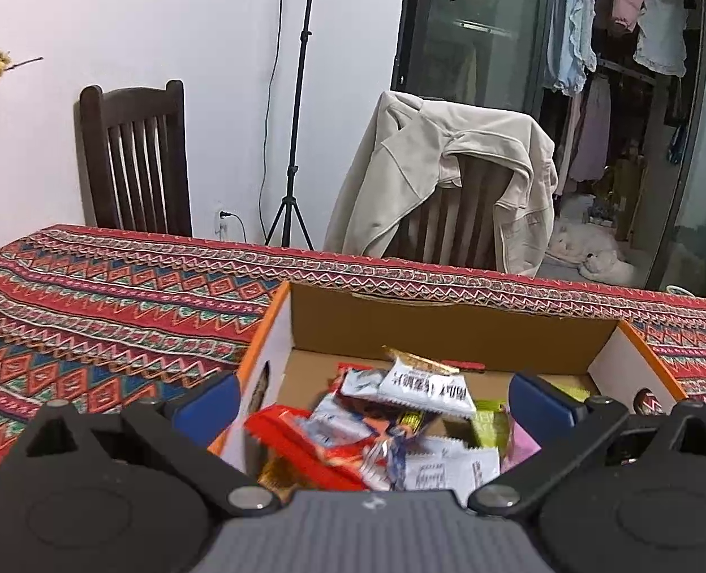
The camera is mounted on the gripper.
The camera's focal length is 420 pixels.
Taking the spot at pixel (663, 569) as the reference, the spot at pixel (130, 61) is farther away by 68.6 centimeters.
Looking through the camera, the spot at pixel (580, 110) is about 263.5 centimeters away.
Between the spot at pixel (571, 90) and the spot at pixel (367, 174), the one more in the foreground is the spot at pixel (367, 174).
